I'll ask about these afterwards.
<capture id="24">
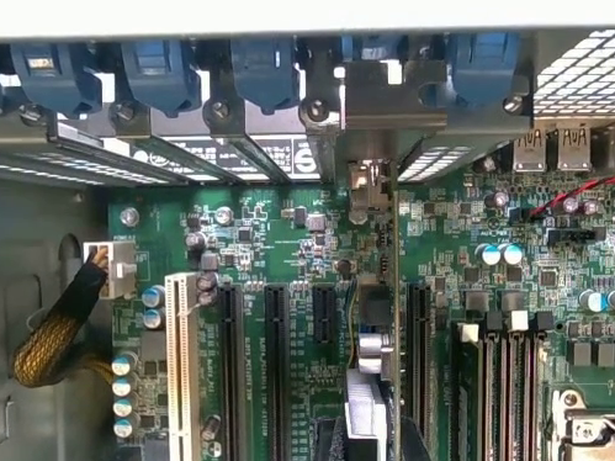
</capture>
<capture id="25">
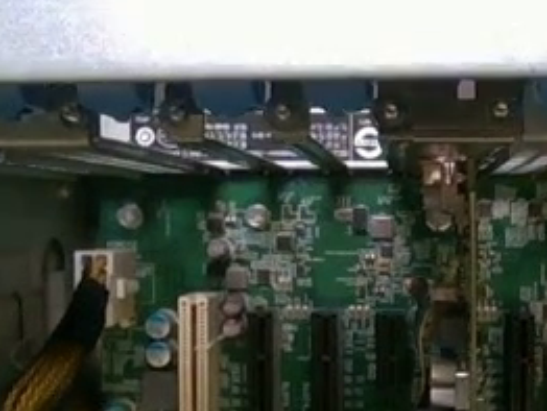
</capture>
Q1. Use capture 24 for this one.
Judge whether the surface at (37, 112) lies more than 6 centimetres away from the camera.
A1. Yes

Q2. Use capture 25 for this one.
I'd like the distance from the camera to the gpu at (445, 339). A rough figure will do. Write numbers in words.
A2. Twenty centimetres

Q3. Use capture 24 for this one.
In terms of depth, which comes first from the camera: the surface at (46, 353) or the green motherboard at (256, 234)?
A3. The surface at (46, 353)

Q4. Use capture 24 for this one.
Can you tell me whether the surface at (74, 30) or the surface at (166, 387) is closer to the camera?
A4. The surface at (74, 30)

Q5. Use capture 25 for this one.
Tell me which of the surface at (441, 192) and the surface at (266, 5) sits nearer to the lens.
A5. The surface at (266, 5)

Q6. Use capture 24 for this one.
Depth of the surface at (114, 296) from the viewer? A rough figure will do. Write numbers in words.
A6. Twenty centimetres

